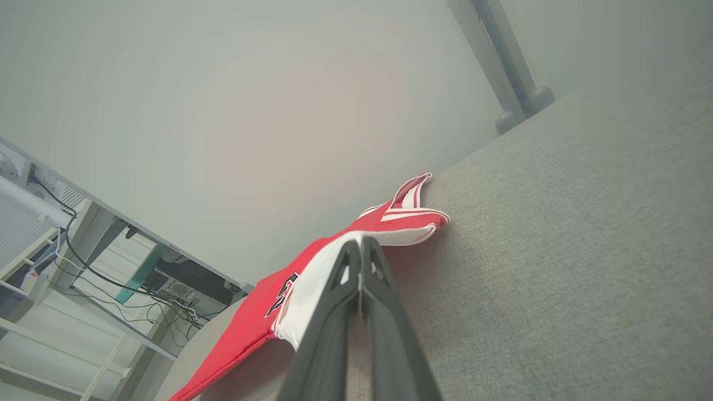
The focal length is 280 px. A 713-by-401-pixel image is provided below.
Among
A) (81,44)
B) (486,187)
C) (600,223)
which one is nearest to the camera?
(600,223)

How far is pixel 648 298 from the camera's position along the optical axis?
0.476 feet

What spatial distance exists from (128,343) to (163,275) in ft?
2.889

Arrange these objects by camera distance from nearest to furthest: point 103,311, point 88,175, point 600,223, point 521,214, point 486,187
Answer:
point 600,223
point 521,214
point 486,187
point 88,175
point 103,311

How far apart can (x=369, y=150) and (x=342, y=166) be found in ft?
0.233

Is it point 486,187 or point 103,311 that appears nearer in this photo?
point 486,187

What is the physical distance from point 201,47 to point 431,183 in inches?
18.13

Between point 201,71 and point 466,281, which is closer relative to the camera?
point 466,281

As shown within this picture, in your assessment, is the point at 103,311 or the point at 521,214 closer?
the point at 521,214

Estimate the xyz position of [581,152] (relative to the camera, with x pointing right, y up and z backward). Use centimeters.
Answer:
(19.9, 4.1, -23.8)

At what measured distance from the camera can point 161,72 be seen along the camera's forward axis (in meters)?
0.499

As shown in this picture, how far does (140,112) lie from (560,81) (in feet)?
2.673

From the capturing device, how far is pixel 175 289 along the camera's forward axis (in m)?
1.175

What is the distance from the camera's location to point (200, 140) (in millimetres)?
582

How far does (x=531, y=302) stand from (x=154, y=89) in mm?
669

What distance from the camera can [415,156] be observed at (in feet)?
1.969

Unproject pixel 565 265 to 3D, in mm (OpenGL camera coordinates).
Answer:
(143, -46, -185)

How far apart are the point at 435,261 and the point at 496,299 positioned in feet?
0.229

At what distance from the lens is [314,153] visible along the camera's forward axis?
0.604 metres

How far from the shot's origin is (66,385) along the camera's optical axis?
1341mm

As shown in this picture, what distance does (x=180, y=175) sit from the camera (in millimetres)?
635

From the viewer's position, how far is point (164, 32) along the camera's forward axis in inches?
18.07

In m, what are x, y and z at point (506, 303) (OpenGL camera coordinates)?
(0.107, -0.075, -0.194)
